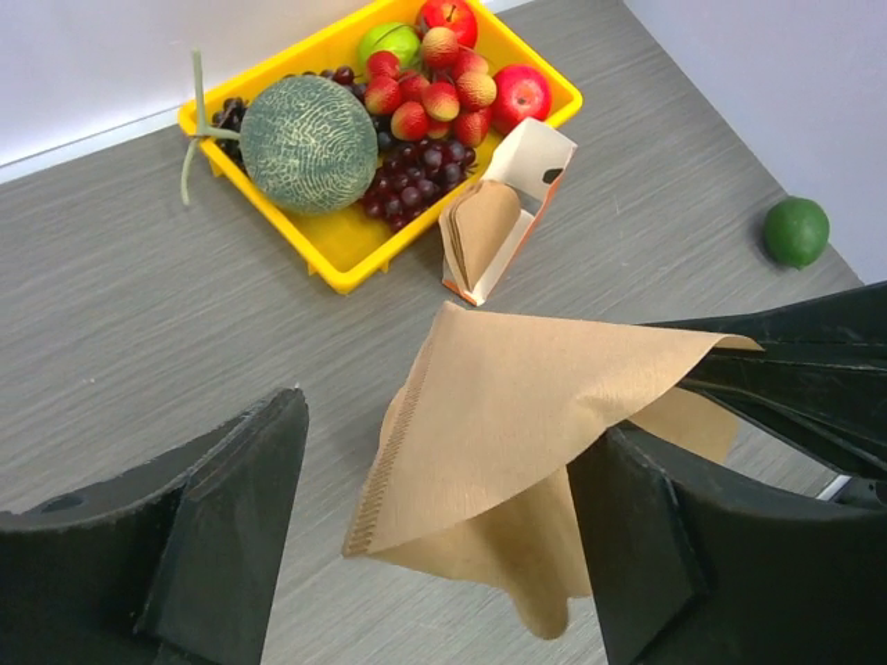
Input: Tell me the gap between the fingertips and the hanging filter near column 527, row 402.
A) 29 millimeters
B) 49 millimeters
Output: A
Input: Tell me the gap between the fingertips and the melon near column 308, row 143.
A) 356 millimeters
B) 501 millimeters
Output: A
